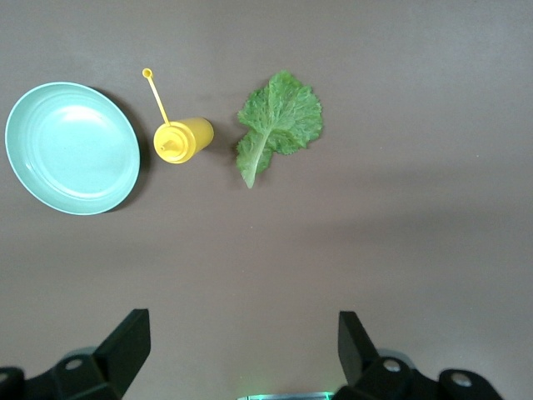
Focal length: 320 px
the green lettuce leaf @ (278, 122) lateral offset from the gripper axis: right by 1.1 inches
gripper lateral delta to the yellow squeeze bottle @ (183, 138): left by 3.2 inches
forward gap from fingertips along the gripper's pointing direction to the yellow squeeze bottle @ (183, 138): 8.1 inches
